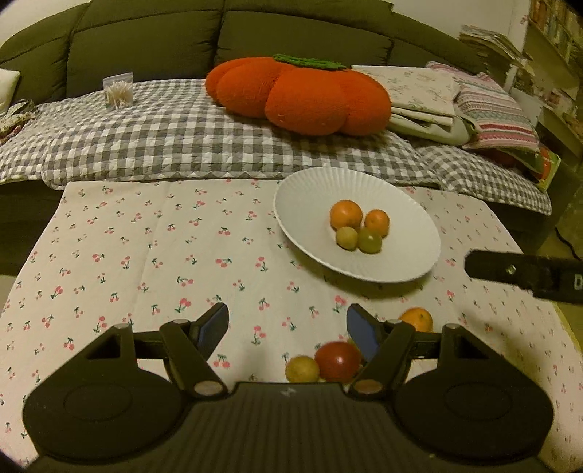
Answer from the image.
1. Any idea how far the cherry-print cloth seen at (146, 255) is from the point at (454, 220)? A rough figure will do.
Approx. 479 mm
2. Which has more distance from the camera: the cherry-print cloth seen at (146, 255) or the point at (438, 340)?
The cherry-print cloth seen at (146, 255)
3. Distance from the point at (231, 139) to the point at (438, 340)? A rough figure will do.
Approx. 394 mm
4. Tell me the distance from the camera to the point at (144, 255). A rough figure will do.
Approx. 274 mm
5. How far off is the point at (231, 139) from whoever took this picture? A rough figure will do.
Approx. 394 mm
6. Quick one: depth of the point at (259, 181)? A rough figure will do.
Approx. 400 mm
